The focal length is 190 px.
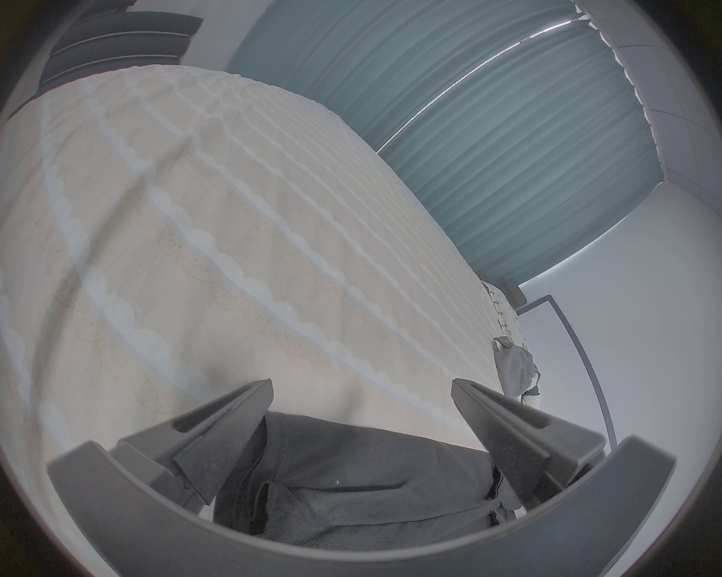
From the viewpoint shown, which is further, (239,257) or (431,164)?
(431,164)

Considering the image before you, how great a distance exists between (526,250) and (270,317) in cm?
200.7

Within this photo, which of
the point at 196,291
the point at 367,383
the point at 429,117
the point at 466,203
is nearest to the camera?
the point at 196,291

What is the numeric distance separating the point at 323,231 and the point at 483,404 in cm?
22.5

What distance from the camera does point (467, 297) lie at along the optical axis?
0.648 meters

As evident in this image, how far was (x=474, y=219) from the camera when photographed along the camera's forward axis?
54.10 inches

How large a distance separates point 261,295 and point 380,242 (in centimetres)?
23.6

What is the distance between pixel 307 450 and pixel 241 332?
0.088 metres

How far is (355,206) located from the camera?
0.335m

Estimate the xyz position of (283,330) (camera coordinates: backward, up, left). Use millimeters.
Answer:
(-139, -31, 57)

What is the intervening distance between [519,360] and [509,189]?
130.0 cm

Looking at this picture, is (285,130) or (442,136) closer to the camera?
(285,130)

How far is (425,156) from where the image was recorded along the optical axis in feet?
3.918

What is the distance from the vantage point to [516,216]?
1244 millimetres

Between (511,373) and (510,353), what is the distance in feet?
0.218

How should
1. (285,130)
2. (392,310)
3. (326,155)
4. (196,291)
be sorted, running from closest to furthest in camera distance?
(196,291), (392,310), (285,130), (326,155)

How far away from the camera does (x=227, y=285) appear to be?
12.2 centimetres

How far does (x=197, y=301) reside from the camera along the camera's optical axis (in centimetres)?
10.3

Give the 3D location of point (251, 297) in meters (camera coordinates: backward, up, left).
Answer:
(-0.132, -0.006, 0.080)

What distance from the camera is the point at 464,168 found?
3.837ft

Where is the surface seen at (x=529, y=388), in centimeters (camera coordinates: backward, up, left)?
(-46.8, -32.5, -55.3)

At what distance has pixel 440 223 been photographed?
1.471 metres

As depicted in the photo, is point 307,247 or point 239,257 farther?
point 307,247
